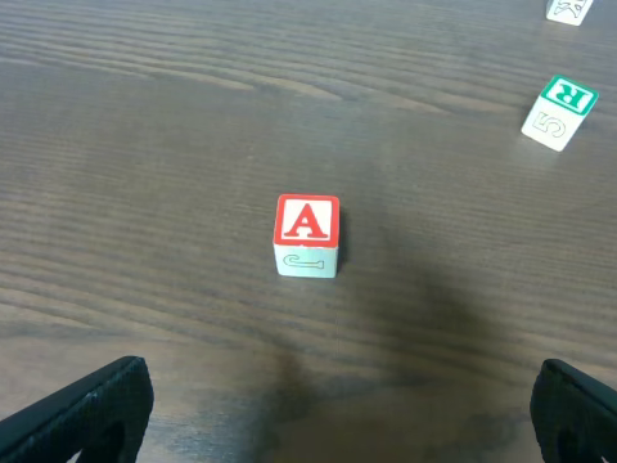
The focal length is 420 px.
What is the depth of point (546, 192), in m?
0.25
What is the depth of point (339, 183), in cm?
25.1
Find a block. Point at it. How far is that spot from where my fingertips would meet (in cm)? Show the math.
Where the fingertips would meet: pixel (334, 380), depth ≈ 9.5 cm
Block: pixel (305, 237), depth ≈ 19.3 cm
Forward = object depth - fingertip depth = 19.3 - 9.5 = 9.8 cm
Right of the fingertips ≈ -1.4 cm
Down from the fingertips ≈ -3.2 cm
Distance = √(forward² + right² + down²) = √(9.8² + (-1.4)² + (-3.2)²) = 10.4 cm
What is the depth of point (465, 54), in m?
0.33
